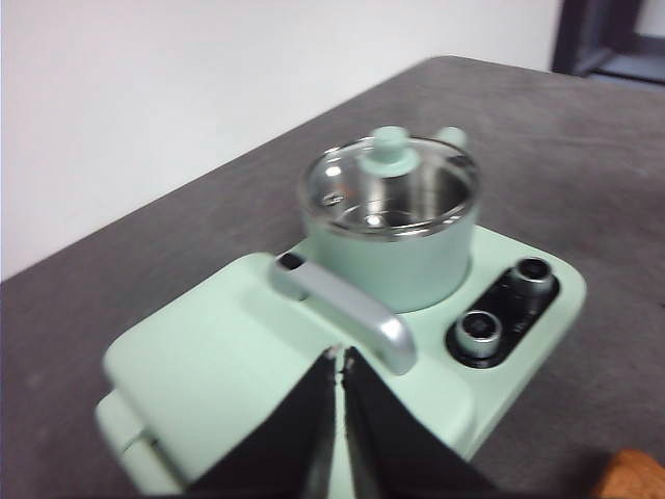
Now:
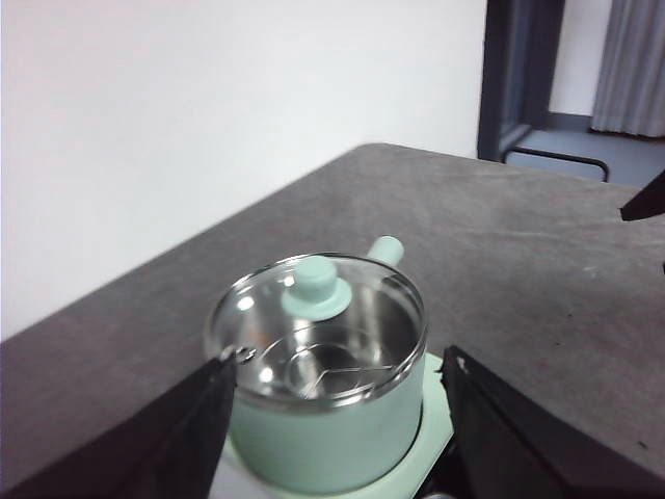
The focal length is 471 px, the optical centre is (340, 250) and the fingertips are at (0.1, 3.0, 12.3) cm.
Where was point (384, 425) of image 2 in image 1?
[438, 260]
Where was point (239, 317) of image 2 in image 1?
[327, 180]
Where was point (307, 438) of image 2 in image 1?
[378, 262]
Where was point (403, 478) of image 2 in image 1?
[453, 305]
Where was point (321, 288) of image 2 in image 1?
[395, 150]
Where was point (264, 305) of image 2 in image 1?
[346, 172]
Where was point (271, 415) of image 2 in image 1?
[353, 241]
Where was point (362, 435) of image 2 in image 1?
[420, 264]
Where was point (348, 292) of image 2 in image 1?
[416, 159]
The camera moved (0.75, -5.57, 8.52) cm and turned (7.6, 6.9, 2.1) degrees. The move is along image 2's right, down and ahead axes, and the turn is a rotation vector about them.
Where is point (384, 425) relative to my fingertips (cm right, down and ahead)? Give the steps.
In image 1: (438, 260)
Lens distortion: small
Without the rotation = (438, 260) rotated by (-7.6, -6.9, -2.1) degrees = (382, 320)
Disparity in y = 320 - 425 = -105 px
Pixels from centre = 320 - 250 = 70 px
Depth = (focal length · move down - pixels from centre · move ahead) / disparity = (471 · (-5.57) - 70 · 8.52) / (-105) = (-2623.47 - 596.4) / (-105) = -3219.87 / (-105) = 30.7 cm
Right of the camera = (x - centre x) · depth / focal length = (384 - 340) · 30.7 / 471 = 2.9 cm
Down from the camera = (y - centre y) · depth / focal length = (425 - 250) · 30.7 / 471 = 11.4 cm
Offset = (right, down, depth) - fingertips = (2.9, 11.4, 30.7) - (0.1, 3.0, 12.3) = (2.8, 8.4, 18.4) cm
Would closing now pinch that exact spot? no
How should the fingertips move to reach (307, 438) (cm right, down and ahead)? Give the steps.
In image 1: (378, 262)
Lens distortion: small
Without the rotation = (378, 262) rotated by (-7.6, -6.9, -2.1) degrees = (323, 325)
Disparity in y = 325 - 438 = -113 px
Pixels from centre = 325 - 250 = 75 px
Depth = (focal length · move down - pixels from centre · move ahead) / disparity = (471 · (-5.57) - 75 · 8.52) / (-113) = (-2623.47 - 639) / (-113) = -3262.47 / (-113) = 28.9 cm
Right of the camera = (x - centre x) · depth / focal length = (307 - 340) · 28.9 / 471 = -2.0 cm
Down from the camera = (y - centre y) · depth / focal length = (438 - 250) · 28.9 / 471 = 11.5 cm
Offset = (right, down, depth) - fingertips = (-2.0, 11.5, 28.9) - (0.1, 3.0, 12.3) = (-2.1, 8.5, 16.6) cm
Would closing now pinch that exact spot? no
